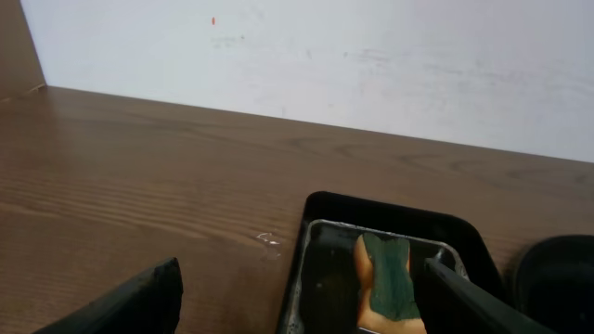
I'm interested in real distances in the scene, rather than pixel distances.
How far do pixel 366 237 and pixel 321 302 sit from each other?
0.077m

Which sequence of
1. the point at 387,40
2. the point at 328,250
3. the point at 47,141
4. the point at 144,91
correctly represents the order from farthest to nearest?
1. the point at 144,91
2. the point at 387,40
3. the point at 47,141
4. the point at 328,250

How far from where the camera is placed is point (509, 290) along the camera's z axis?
30.5cm

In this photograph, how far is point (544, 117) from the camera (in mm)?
576

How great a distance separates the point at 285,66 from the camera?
1.821 ft

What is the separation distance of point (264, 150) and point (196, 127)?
5.54 inches

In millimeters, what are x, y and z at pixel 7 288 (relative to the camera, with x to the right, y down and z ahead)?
(-238, 98, 244)

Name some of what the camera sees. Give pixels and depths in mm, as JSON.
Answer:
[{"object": "sponge tray", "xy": [372, 206], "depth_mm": 339}]

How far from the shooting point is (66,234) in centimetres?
29.7

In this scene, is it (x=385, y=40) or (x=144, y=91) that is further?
(x=144, y=91)

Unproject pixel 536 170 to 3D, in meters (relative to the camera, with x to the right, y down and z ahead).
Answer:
(0.444, 0.005, 0.559)

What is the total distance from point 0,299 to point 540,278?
0.502 meters

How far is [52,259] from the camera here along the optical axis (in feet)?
0.888

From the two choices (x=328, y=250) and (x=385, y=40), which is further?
(x=385, y=40)

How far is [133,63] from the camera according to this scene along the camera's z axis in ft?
1.902

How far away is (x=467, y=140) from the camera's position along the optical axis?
0.608 meters

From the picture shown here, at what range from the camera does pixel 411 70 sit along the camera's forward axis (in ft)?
1.783

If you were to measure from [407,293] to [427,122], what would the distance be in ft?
1.397
